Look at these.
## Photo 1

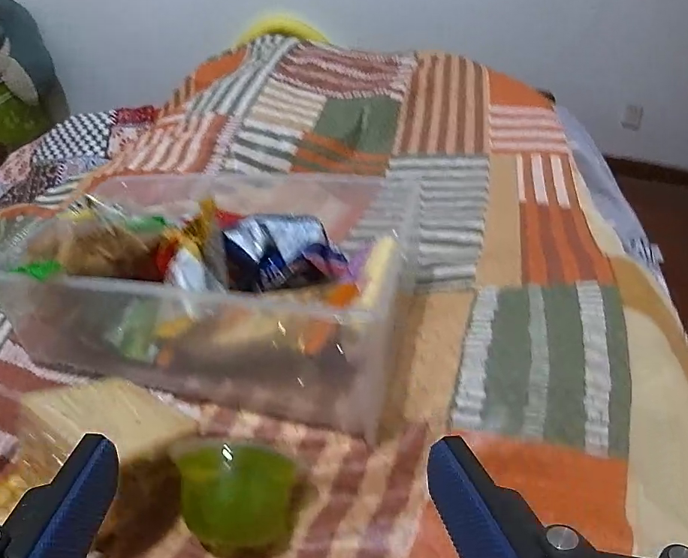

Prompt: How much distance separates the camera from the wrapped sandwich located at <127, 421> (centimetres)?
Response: 17.9

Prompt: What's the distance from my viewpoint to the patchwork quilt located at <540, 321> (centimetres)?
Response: 25.7

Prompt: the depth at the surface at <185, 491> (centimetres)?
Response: 16.6

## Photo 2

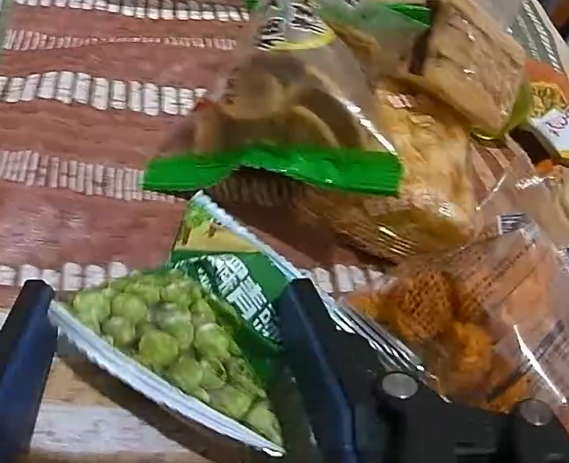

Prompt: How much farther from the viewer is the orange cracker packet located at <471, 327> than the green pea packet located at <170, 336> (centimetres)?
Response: 2.0

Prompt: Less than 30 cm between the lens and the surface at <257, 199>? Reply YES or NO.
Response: YES.

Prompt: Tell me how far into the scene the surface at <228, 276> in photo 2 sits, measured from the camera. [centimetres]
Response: 11.7

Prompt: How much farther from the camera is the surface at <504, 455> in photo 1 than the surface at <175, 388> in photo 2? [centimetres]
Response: 10.2

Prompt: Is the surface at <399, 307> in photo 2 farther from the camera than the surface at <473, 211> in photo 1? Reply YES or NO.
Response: NO.

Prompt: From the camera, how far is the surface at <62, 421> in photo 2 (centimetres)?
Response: 10.4

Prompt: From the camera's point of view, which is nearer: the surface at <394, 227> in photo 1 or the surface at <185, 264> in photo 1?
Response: surface at <185, 264> in photo 1

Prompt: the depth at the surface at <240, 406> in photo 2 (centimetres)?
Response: 10.4

